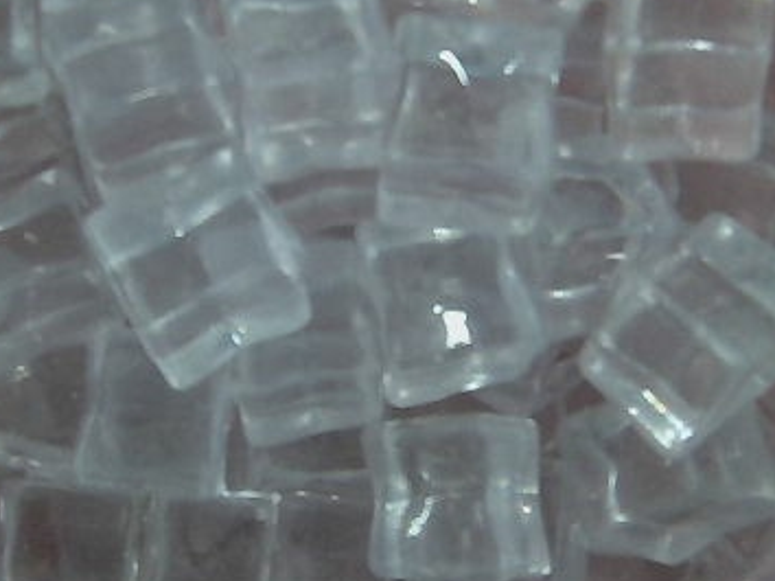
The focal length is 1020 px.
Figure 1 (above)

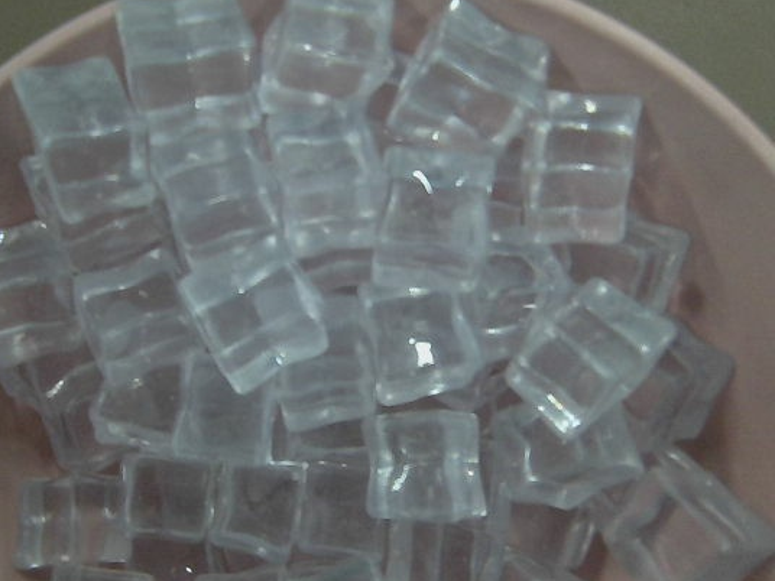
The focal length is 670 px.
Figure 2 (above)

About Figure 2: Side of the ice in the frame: right.
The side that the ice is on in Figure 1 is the right.
